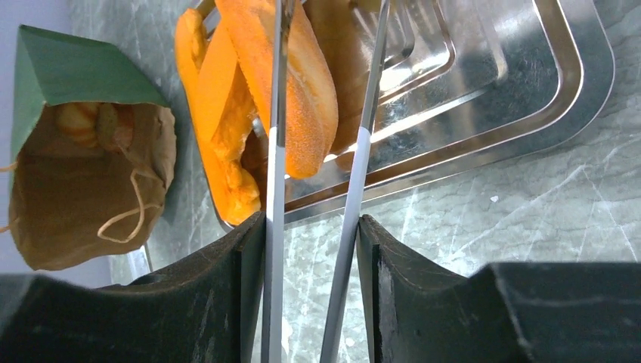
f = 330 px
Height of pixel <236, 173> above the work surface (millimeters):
30
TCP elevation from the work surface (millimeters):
103
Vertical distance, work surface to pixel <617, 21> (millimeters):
0
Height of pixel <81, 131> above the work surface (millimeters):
45
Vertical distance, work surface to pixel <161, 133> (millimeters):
16
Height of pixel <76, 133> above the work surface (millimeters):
52
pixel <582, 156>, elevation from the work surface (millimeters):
0
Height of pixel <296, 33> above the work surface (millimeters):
46
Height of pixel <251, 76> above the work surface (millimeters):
66
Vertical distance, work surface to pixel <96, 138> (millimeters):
25
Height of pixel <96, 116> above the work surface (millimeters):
28
